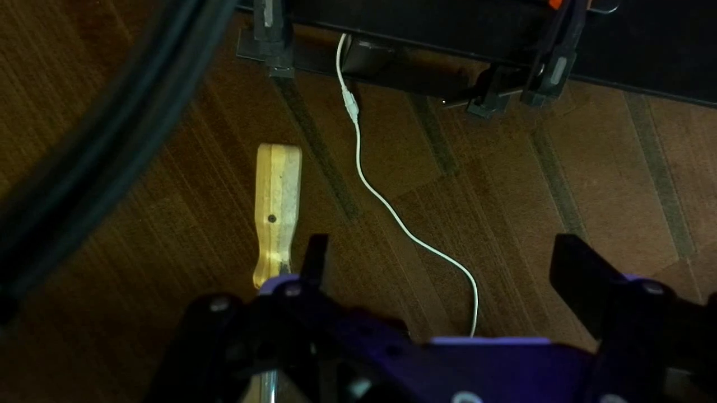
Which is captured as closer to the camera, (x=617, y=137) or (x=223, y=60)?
(x=223, y=60)

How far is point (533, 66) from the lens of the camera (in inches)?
11.83

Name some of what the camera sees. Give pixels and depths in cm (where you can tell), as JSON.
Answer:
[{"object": "black table", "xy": [420, 25], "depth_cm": 30.3}, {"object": "black hose", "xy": [112, 134]}, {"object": "brown wood floor", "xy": [404, 184], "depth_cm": 123.6}, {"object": "thin white cable", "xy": [411, 234]}]

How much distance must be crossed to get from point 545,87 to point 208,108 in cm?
102.7

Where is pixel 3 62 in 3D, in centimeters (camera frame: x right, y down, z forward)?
(-91.2, -35.6, 104.6)

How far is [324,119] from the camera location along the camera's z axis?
117.4 centimetres

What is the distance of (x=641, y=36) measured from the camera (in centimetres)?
32.2

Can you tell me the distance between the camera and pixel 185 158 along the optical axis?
1.148 m

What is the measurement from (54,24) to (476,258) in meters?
1.336

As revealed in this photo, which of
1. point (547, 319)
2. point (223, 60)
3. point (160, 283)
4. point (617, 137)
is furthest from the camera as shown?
point (547, 319)

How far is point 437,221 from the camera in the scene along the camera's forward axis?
1269mm

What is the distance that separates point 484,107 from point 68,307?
1.297 meters

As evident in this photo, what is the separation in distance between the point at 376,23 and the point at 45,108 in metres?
1.151

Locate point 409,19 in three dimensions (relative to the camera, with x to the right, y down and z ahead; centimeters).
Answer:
(3.5, -13.4, 30.1)

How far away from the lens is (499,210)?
128.4cm

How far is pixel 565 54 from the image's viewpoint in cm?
27.9

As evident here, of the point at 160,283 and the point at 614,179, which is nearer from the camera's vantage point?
the point at 160,283

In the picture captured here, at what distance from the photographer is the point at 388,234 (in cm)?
125.6
